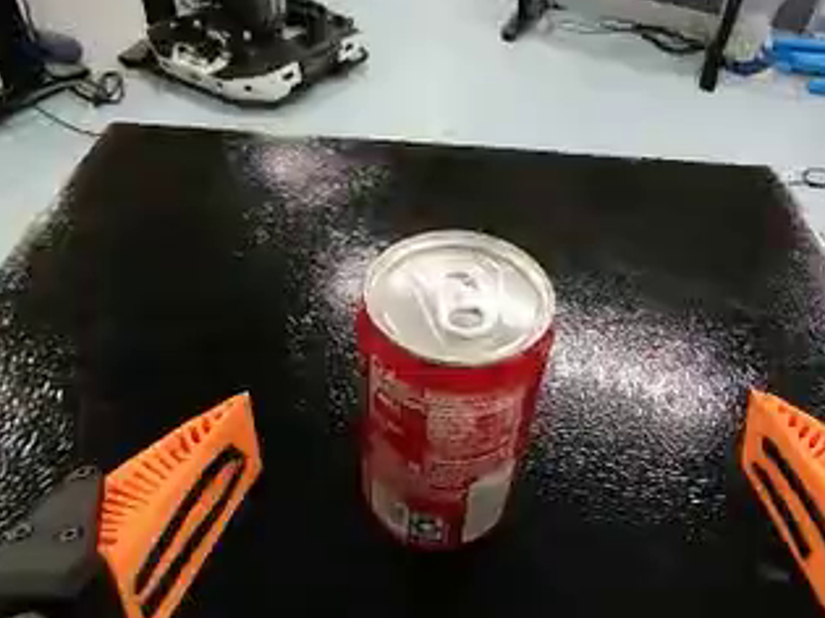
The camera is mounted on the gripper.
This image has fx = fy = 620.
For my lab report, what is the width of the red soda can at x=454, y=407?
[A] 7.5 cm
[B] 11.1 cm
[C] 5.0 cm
C

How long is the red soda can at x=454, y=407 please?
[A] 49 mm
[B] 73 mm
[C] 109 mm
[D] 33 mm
C

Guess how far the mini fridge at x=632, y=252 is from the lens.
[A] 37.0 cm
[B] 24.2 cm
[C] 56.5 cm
A

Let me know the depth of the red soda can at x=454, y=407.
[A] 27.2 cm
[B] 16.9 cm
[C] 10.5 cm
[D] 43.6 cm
B

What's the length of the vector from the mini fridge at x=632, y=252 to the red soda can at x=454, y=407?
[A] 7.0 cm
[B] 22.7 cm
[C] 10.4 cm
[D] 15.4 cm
B

